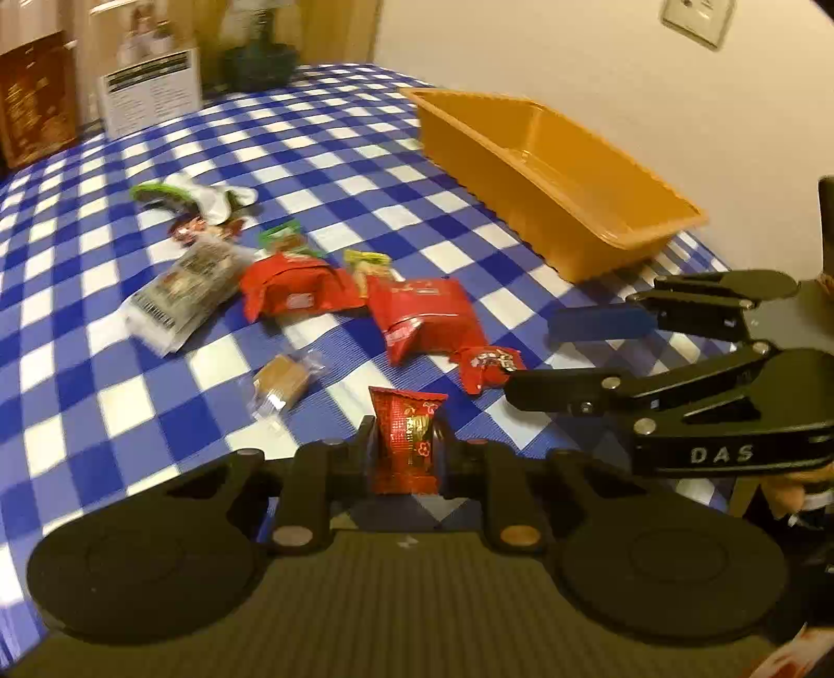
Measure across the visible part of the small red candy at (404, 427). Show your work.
True span: about 4.1 cm
Edges: (397, 493), (408, 391)
Span in pixels = sqrt((408 - 397)^2 + (493 - 391)^2) = 103 px
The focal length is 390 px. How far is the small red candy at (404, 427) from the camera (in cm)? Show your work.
Depth = focal length * true span / span in pixels = 390 * 4.1 / 103 = 15.5 cm
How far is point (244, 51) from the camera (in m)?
0.407
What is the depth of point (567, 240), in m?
0.240
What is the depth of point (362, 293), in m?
0.211
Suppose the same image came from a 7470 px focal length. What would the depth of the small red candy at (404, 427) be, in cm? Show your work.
Depth = focal length * true span / span in pixels = 7470 * 4.1 / 103 = 297.3 cm
